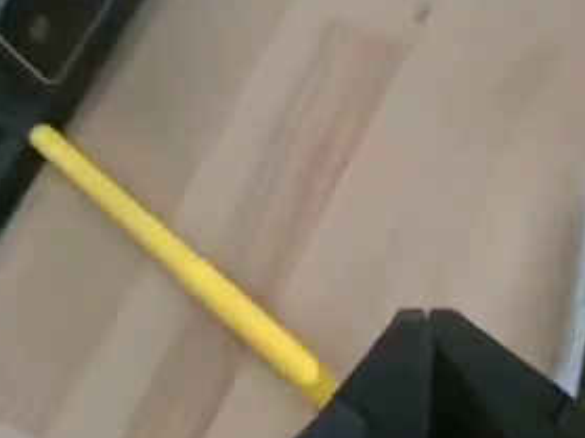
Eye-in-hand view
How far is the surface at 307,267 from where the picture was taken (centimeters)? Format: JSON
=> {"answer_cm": 23.4}
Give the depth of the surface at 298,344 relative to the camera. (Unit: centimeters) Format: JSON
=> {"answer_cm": 21.8}
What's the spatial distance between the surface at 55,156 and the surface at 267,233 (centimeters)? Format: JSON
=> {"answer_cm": 7.6}
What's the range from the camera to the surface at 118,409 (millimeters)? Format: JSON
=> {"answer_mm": 228}
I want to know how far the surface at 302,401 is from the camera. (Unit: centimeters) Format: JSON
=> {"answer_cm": 22.6}
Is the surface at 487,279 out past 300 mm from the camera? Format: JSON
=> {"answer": false}
